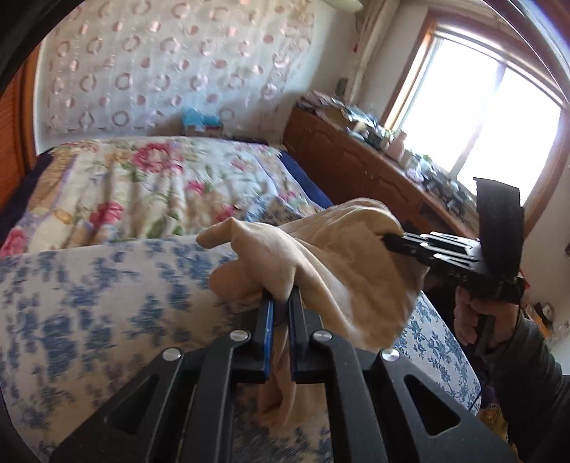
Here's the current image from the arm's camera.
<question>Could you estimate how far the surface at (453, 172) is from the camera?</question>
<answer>125.9 centimetres.</answer>
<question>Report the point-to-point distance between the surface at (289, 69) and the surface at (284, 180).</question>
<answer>132.6 centimetres.</answer>
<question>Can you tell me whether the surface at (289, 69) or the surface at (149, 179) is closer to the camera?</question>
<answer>The surface at (149, 179).</answer>
